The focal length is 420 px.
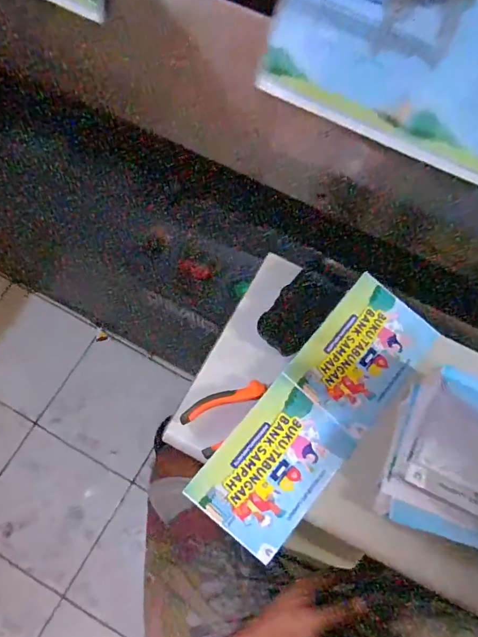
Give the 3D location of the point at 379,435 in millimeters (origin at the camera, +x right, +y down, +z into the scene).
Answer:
(145, 125, 424)

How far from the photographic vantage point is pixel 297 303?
46.2 centimetres

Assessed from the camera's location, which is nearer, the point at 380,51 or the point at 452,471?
the point at 452,471

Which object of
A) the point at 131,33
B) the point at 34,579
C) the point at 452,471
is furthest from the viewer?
the point at 34,579

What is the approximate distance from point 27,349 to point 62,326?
11.4 cm

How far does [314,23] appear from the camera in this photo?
43.6 centimetres

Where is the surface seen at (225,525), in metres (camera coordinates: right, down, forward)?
(-0.013, 0.201, 0.372)

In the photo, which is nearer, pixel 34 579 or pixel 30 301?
pixel 34 579

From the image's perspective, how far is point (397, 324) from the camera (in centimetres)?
46.9

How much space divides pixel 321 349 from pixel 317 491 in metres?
0.147

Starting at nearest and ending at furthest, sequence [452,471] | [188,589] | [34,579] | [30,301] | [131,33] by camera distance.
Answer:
[452,471]
[188,589]
[131,33]
[34,579]
[30,301]

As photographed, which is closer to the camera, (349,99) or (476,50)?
(476,50)

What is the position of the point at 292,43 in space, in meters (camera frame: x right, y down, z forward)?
(0.049, -0.255, 0.449)

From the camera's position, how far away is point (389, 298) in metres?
0.478

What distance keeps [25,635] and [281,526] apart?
925 mm

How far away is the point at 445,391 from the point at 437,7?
1.052ft

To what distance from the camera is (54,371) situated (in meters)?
1.139

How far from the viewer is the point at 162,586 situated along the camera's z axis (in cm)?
45.4

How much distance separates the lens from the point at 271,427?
15.94 inches

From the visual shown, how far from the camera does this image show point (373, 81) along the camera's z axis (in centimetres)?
44.2

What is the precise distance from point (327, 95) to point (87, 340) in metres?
0.940

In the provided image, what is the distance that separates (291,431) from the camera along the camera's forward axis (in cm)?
40.9

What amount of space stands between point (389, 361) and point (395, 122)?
235 mm
